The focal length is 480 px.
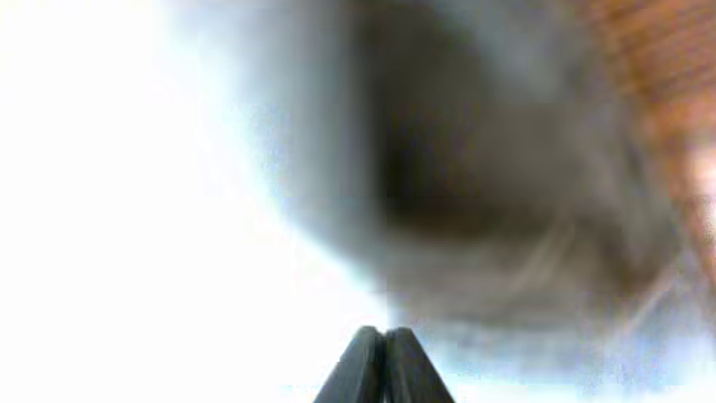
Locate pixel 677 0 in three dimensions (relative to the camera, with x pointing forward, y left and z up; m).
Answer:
(0.064, -0.045, 0.029)

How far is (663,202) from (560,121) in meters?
0.02

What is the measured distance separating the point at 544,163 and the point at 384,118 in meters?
0.03

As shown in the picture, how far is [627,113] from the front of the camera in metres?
0.07

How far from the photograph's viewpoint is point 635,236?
8.4 cm

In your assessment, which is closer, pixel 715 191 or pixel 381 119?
pixel 715 191

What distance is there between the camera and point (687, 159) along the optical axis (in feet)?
0.24

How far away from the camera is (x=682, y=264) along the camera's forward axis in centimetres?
8.2

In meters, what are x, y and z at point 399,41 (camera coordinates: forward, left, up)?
(0.087, -0.008, 0.030)

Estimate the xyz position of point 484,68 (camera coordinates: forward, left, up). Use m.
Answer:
(0.082, -0.022, 0.024)

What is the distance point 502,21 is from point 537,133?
0.02 m

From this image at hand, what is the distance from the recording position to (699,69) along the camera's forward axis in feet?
0.22

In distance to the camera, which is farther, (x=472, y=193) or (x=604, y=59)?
(x=472, y=193)

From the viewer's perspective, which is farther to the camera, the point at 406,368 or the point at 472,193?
the point at 472,193

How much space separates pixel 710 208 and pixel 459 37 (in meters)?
0.05

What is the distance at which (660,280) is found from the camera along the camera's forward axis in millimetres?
86

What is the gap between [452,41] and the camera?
83mm

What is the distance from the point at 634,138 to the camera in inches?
2.99

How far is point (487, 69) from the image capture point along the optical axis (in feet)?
0.27

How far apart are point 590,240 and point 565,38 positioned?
38 millimetres
